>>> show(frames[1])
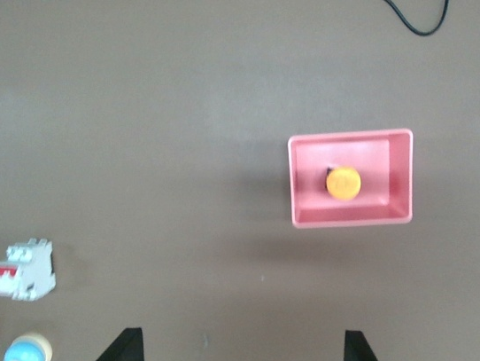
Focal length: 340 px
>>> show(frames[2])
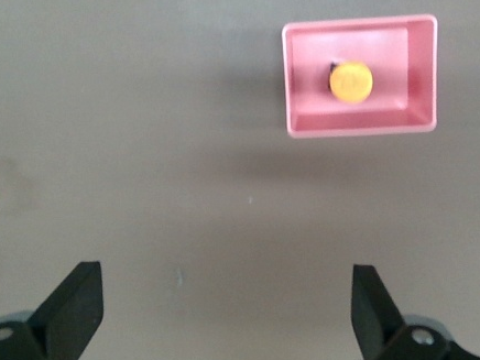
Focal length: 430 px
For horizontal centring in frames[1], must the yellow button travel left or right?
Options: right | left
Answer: left
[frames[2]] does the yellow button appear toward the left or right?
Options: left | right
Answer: right
